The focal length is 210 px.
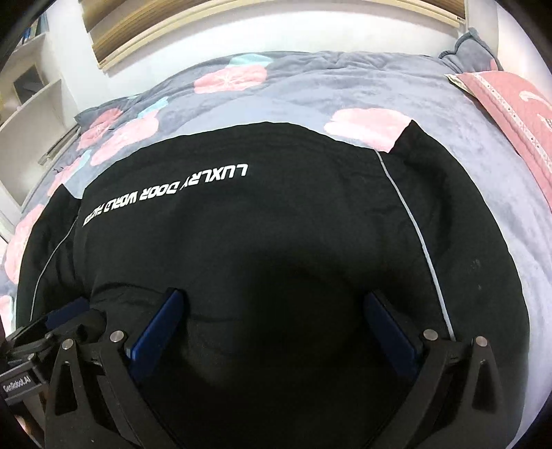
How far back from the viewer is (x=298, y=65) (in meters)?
0.429

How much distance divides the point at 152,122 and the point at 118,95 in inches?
21.19

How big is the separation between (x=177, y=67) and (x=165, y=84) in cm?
8.4

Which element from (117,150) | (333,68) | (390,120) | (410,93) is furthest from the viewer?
(333,68)

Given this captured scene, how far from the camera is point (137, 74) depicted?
20.87 inches

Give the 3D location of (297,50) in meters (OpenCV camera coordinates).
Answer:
(0.074, -0.570, 0.496)

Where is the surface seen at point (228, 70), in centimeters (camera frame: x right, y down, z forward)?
(-13.5, -46.5, 48.2)

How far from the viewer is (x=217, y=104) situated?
381 millimetres

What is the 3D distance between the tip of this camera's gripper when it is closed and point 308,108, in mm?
302

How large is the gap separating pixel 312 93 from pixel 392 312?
0.395 m

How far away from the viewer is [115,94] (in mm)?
579

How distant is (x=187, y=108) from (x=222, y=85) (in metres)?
0.124

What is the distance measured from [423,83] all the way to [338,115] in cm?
32.5

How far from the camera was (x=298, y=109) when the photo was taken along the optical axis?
0.310 m

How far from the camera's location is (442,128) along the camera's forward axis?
0.765 ft

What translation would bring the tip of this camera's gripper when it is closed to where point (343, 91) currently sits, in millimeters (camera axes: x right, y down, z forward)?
(132, -302, 202)

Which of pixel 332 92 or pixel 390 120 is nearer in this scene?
pixel 390 120

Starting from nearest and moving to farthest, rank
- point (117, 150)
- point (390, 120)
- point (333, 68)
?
1. point (390, 120)
2. point (117, 150)
3. point (333, 68)

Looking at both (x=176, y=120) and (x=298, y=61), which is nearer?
(x=176, y=120)

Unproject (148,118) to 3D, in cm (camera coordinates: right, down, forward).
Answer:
(-32.0, -28.3, 41.8)

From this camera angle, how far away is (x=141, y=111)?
493mm

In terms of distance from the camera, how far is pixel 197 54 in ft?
1.660

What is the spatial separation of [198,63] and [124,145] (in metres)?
0.431

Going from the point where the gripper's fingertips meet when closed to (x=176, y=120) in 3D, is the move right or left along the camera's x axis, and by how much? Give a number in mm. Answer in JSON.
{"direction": "left", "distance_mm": 209}

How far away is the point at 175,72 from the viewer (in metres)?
0.554

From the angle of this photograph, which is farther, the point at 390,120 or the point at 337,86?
the point at 337,86
